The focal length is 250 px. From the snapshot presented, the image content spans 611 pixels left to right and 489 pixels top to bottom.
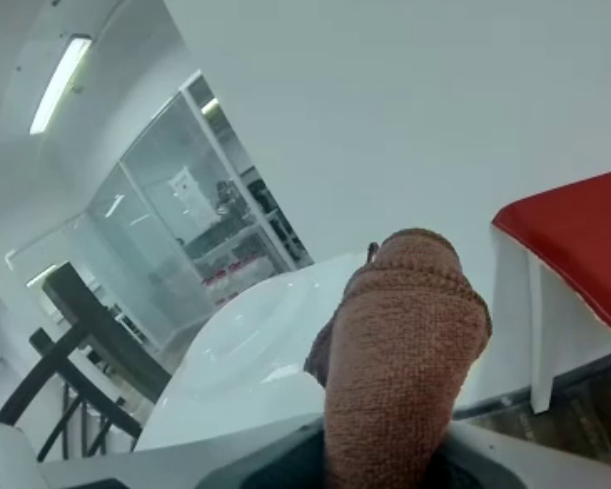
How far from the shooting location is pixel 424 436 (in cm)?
5.4

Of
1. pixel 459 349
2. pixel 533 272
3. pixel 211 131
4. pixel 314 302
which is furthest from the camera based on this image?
pixel 211 131

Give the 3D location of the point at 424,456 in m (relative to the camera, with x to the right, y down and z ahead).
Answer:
(0.033, 0.063, 0.053)

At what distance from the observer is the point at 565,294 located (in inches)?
13.66

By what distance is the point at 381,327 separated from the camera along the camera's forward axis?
0.071 meters

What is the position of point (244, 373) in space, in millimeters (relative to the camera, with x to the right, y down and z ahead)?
(-59, 113, 212)

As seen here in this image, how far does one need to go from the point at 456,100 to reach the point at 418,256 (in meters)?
0.413

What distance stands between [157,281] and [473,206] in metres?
4.124

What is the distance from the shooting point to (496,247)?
1.371ft

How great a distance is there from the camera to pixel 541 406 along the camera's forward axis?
471 millimetres

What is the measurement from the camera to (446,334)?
0.065 meters

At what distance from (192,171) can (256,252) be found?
3.801 ft

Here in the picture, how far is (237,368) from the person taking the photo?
0.221 m

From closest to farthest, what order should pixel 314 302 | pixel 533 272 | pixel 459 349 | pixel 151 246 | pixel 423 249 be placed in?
pixel 459 349 < pixel 423 249 < pixel 314 302 < pixel 533 272 < pixel 151 246

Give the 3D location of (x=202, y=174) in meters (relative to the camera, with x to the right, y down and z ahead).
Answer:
(-1.133, -0.779, 2.809)

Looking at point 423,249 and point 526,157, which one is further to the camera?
point 526,157

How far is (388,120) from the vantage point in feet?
1.307

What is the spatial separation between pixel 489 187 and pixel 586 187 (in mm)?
194

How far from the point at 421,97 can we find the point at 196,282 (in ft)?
11.692

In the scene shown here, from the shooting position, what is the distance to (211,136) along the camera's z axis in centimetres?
255.6

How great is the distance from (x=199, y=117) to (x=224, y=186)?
746mm

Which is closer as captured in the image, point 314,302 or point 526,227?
point 314,302
